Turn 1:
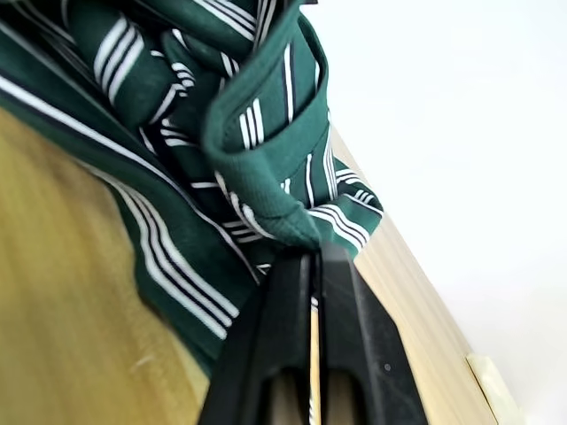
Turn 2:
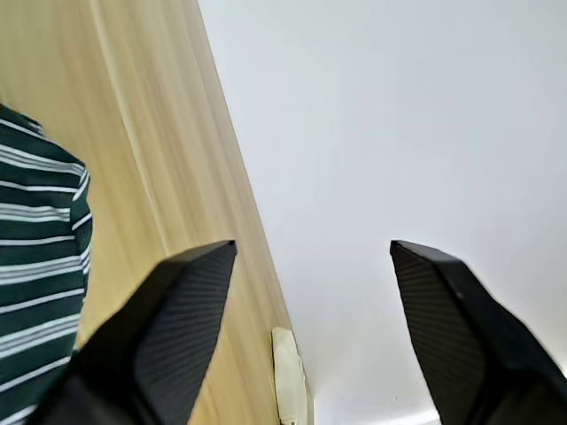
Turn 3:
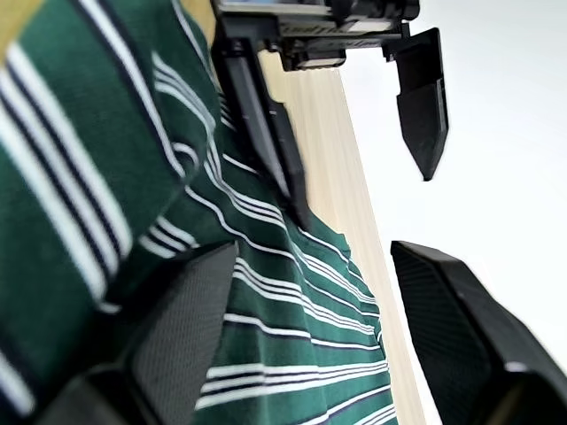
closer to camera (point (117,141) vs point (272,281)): point (117,141)
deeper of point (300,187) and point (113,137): point (300,187)
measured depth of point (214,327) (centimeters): 7.9
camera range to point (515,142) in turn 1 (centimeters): 50.6
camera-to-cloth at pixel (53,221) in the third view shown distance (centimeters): 6.1
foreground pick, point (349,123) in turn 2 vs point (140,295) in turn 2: point (140,295) in turn 2
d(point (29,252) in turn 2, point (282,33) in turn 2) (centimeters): 62.1
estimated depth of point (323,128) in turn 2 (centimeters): 59.8
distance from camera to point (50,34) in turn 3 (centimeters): 6.2
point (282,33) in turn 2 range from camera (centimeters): 57.2
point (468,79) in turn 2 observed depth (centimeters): 56.1
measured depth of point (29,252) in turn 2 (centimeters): 13.7
